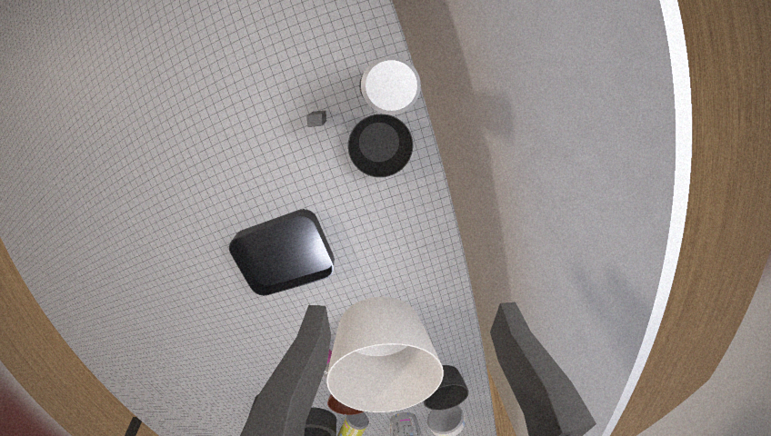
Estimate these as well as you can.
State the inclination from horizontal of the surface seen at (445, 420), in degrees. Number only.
90
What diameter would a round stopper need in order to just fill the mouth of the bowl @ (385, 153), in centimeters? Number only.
7.8
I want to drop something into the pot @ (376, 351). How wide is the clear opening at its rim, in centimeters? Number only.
16.9
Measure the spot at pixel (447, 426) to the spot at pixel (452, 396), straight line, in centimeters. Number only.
8.1
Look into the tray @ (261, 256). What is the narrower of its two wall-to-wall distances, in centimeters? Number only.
10.2
